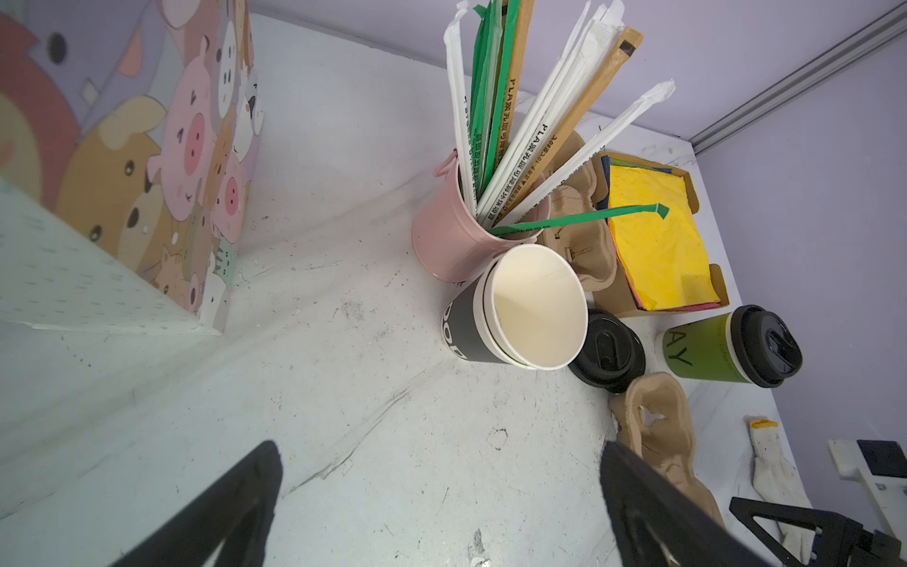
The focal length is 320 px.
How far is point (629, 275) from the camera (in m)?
0.393
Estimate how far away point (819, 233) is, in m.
0.546
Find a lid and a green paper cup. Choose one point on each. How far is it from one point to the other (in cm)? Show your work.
Lid: pixel (609, 363), depth: about 37.7 cm
Green paper cup: pixel (741, 345), depth: about 35.7 cm
Offset across the image: about 14.1 cm
Depth offset = 37.7 - 35.7 = 2.0 cm
Straight-line distance = sqrt(offset across the image^2 + depth offset^2) = sqrt(14.1^2 + 2.0^2) = 14.2 cm
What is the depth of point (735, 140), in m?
0.652
